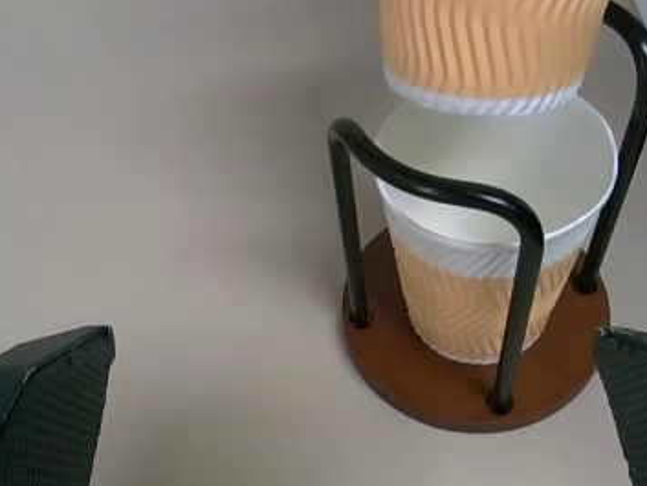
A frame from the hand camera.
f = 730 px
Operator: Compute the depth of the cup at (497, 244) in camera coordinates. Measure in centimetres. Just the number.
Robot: 19.9
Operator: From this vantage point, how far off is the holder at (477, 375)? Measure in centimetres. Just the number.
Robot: 27.1
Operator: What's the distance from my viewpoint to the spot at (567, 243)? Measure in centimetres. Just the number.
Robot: 20.6
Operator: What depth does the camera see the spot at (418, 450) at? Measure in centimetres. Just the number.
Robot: 26.4
